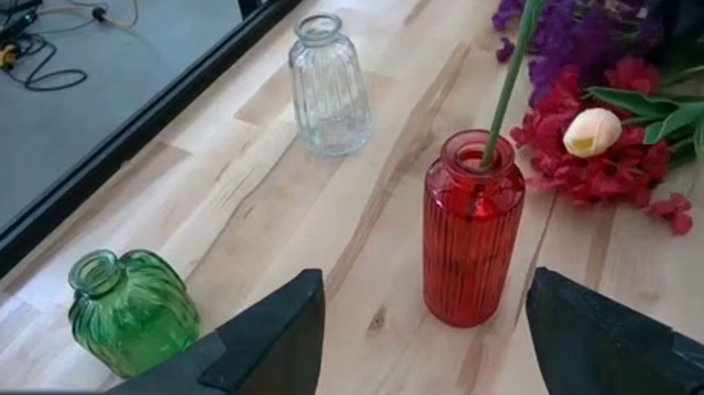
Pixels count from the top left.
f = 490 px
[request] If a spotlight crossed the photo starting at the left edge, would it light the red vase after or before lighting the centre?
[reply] After
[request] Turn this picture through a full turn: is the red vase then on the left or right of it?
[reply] Right
